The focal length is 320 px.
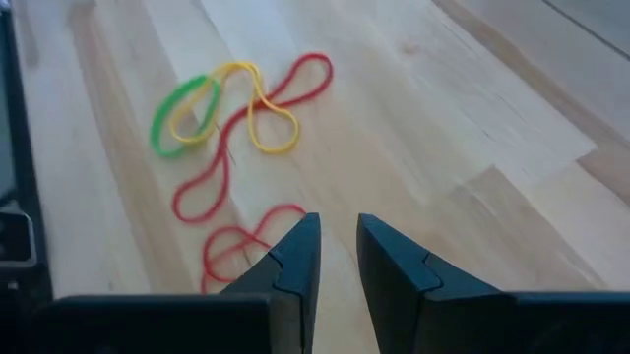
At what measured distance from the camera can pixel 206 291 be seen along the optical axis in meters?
0.185

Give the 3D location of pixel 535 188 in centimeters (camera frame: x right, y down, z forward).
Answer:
(11.0, 0.6, 15.8)

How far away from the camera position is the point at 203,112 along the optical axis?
0.757 feet

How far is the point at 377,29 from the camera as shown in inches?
8.44

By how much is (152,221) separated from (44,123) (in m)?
0.160

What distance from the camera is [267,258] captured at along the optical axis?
73mm

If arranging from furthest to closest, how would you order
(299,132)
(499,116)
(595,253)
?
(299,132)
(499,116)
(595,253)

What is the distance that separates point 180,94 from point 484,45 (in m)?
0.210

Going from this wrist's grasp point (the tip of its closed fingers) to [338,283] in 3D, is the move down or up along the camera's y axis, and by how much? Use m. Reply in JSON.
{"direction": "down", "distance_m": 0.038}

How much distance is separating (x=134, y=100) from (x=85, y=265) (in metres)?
0.127

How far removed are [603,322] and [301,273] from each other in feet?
0.153

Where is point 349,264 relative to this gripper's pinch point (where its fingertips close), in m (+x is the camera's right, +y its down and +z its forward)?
(0.009, 0.028, 0.060)

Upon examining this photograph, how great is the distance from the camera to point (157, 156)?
0.749 feet

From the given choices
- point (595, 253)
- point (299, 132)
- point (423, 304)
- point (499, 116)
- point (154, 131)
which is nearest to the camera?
point (423, 304)

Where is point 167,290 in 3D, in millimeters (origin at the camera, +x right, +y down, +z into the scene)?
(-87, 69, 192)

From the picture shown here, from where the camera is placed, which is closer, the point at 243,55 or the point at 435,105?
the point at 435,105

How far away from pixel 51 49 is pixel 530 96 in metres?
0.405

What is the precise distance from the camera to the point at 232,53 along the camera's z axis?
0.242 m

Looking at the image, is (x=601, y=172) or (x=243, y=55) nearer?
(x=601, y=172)

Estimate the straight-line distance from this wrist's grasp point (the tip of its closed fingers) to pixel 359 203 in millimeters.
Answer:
71

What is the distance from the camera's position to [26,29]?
1.100ft

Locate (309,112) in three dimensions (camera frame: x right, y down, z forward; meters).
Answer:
(-0.002, -0.040, 0.207)

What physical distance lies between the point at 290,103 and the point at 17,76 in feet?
0.962

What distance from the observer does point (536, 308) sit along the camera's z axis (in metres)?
0.035

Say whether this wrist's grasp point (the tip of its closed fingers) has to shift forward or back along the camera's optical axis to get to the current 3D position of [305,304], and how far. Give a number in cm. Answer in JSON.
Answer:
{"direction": "back", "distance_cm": 4.7}

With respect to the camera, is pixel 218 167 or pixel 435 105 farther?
pixel 218 167

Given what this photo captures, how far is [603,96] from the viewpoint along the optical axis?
163 millimetres
